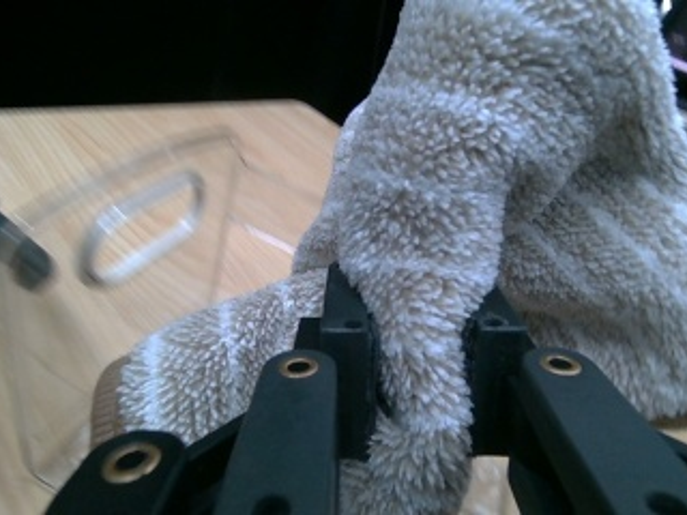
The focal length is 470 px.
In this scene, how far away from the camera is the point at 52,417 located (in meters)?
0.252

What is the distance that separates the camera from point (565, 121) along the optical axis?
80mm

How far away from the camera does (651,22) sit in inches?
3.02

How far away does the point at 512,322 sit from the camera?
0.243 feet

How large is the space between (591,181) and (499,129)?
2.8 centimetres

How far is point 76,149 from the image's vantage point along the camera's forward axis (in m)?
0.452

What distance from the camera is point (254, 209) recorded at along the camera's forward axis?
0.459 metres

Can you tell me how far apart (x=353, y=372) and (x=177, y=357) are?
33 mm

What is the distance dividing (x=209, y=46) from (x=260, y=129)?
0.683 metres

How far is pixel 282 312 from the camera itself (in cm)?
9.2

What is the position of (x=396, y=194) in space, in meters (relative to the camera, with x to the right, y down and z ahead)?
(0.009, -0.011, 0.083)

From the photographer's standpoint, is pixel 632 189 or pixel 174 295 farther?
pixel 174 295

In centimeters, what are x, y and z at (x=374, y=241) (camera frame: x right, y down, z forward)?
(0.6, -0.3, 8.4)

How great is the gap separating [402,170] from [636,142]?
4.6 centimetres

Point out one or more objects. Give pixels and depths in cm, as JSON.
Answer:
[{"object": "fuzzy sock", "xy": [512, 202], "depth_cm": 8.7}]

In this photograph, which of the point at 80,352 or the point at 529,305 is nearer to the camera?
the point at 529,305

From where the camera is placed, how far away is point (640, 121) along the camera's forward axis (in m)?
0.084

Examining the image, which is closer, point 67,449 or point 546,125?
point 546,125
